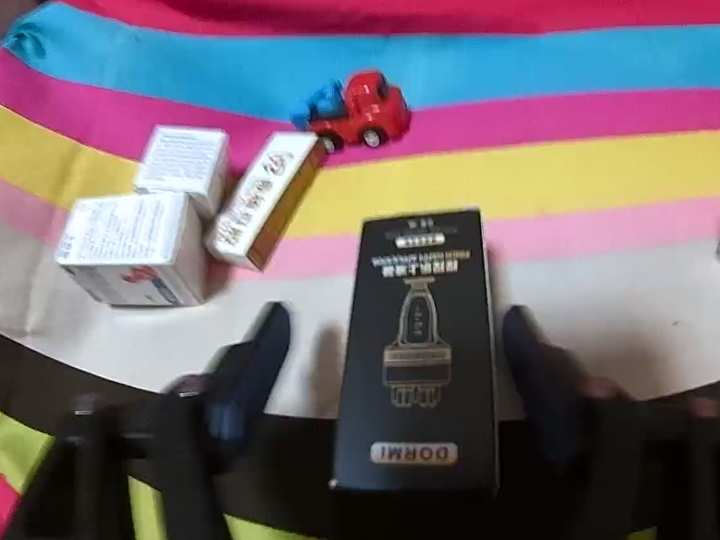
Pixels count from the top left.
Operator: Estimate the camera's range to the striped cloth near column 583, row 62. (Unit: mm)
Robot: roughly 200 mm
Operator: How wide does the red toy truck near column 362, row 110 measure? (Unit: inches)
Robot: roughly 2 in
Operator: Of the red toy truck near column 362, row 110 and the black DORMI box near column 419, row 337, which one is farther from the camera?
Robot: the red toy truck
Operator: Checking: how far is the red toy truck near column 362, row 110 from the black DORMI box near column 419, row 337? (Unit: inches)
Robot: roughly 5 in
